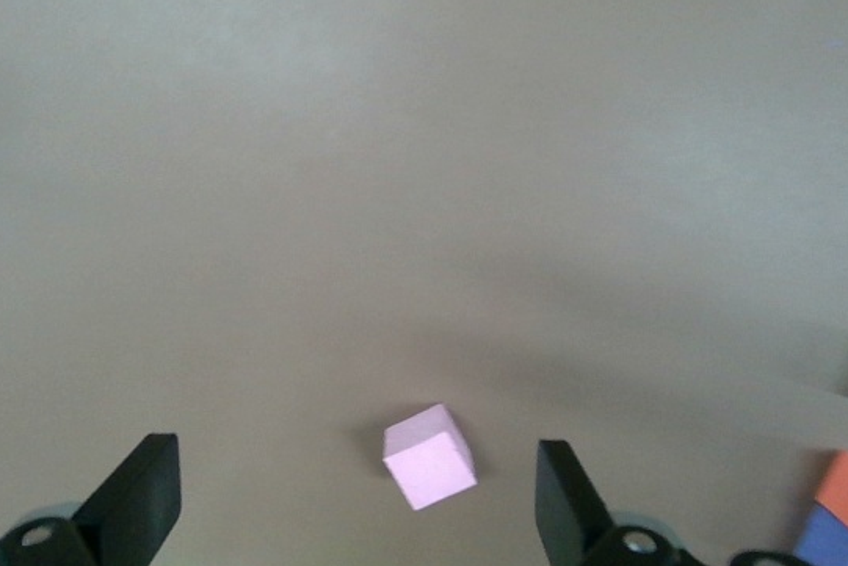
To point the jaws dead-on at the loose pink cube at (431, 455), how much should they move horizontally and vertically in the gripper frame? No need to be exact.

4cm right, 16cm down

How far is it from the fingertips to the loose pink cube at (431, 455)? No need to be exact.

41cm

